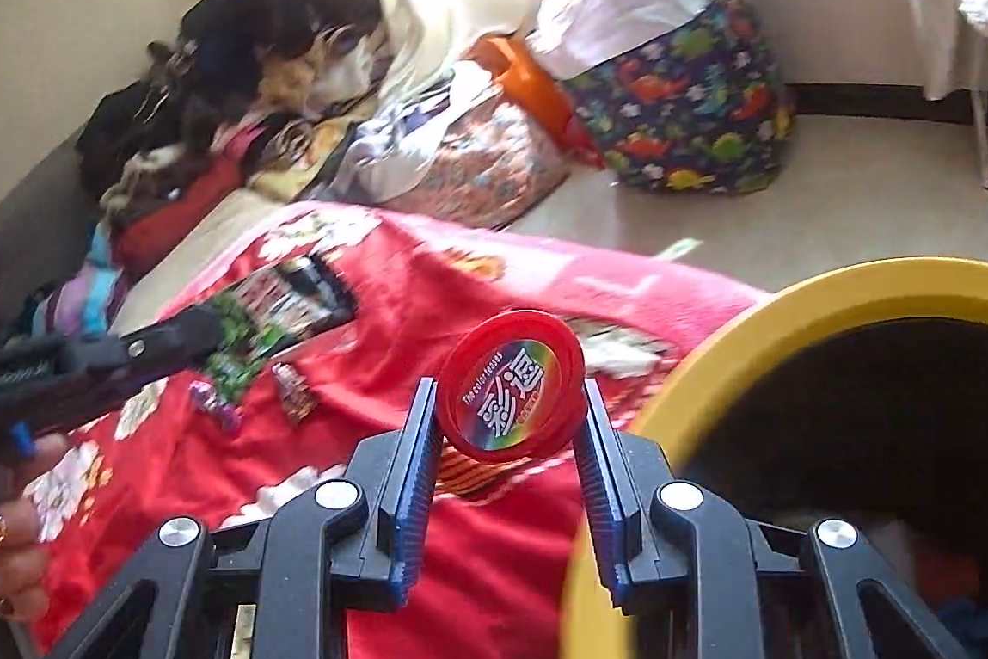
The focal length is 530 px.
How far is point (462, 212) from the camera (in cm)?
146.7
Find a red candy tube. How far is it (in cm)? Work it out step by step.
Pixel: (512, 383)
Endpoints: (508, 311), (513, 463)
Size in pixels = √((513 - 508)² + (463 - 311)²) = 152 px
Physical size ≈ 3.1 cm
Distance = focal length × physical size / size in pixels = 530 × 3.1 / 152 = 10.8 cm
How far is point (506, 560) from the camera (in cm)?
22.1
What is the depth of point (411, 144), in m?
1.379
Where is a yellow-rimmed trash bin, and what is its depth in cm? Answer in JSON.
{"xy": [933, 276], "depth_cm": 18.1}
